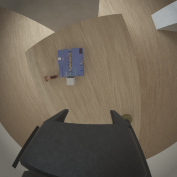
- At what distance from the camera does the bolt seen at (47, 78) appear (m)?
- 0.368 m
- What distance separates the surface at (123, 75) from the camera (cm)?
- 35.6 cm
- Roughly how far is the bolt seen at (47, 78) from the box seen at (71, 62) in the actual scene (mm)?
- 145 mm
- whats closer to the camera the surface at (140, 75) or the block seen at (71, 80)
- the block seen at (71, 80)
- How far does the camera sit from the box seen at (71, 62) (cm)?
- 32.5 cm
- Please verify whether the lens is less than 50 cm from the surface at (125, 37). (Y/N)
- Y
